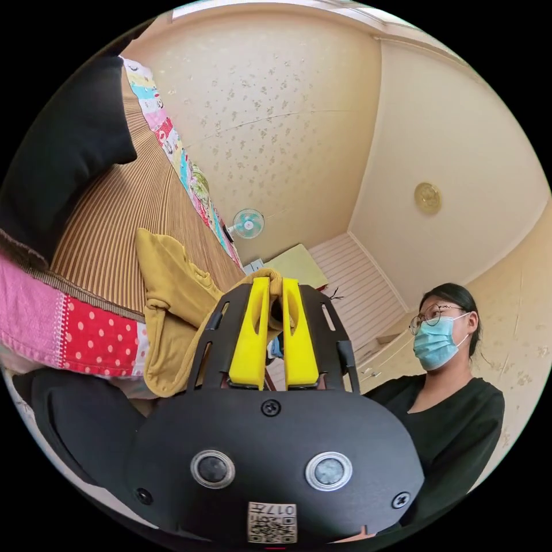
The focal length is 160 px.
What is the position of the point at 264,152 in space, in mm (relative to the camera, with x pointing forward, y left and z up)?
(1786, 174, 1756)

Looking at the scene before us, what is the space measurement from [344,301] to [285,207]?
2509 millimetres

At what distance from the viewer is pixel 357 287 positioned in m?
3.786

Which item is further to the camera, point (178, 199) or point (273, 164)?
point (273, 164)

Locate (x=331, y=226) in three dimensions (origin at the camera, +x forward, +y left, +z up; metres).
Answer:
(3.891, -1.385, 1.435)

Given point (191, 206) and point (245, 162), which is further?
point (245, 162)

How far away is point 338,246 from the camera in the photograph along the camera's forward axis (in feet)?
13.959

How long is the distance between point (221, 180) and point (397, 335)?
12.262 feet

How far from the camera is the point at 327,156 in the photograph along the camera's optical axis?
2.167 m

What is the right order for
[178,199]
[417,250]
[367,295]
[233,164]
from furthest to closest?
[367,295] → [417,250] → [233,164] → [178,199]

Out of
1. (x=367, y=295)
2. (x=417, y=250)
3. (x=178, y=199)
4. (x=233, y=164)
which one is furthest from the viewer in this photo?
(x=367, y=295)

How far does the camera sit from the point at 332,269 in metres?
4.030

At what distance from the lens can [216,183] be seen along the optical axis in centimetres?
187.5

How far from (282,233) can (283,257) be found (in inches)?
25.47

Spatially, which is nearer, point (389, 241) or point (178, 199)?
point (178, 199)

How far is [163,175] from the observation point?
0.654 metres

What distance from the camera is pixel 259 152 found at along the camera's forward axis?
5.764ft

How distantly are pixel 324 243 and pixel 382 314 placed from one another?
2423 mm

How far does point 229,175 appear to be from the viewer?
1.867 meters

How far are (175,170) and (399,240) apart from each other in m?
3.924

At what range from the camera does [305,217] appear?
10.674 feet

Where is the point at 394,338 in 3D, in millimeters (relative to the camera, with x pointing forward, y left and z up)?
(2314, -2065, -990)

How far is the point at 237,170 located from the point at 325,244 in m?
3.141
